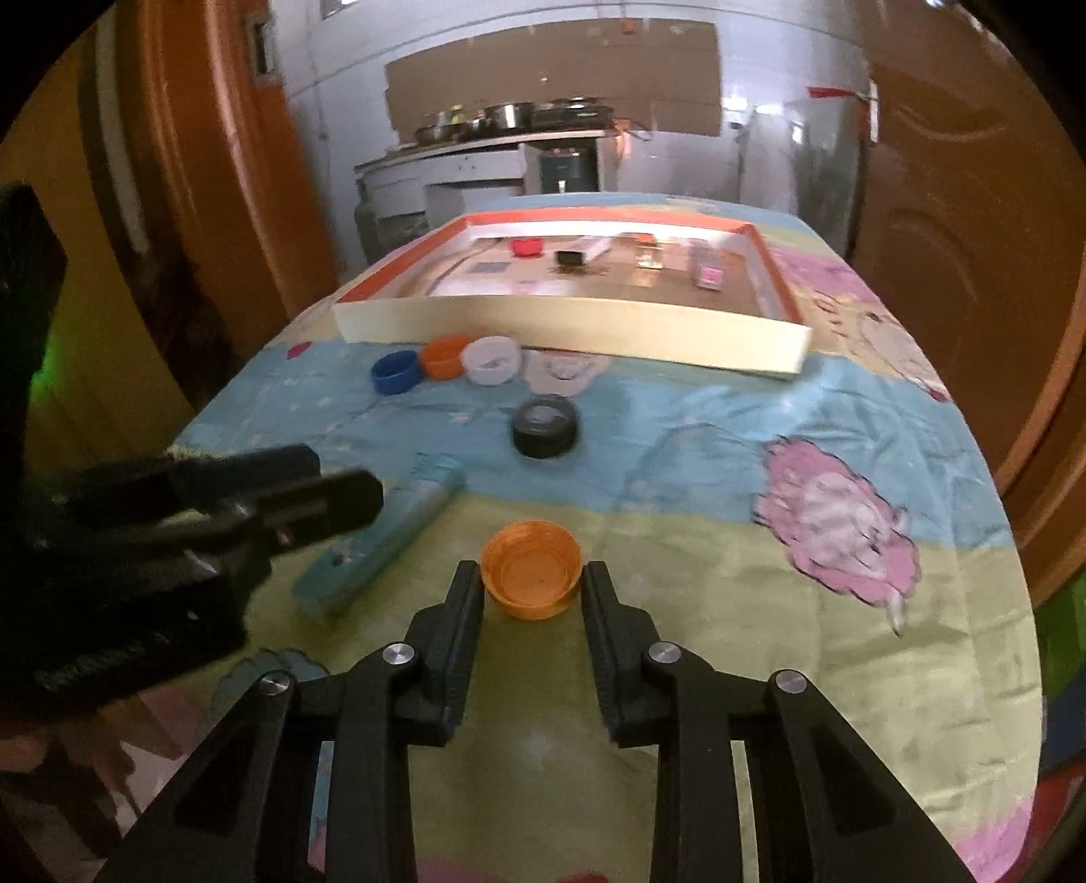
[request] Compared with the white cap seen at (492,360), does the orange cap seen at (533,559) have more room between it and the photo's bottom edge?
[reply] no
[request] If the photo were flipped upside down, which of the orange cap seen at (533,559) or the white cap seen at (492,360) would end up nearer the top edge?
[reply] the orange cap
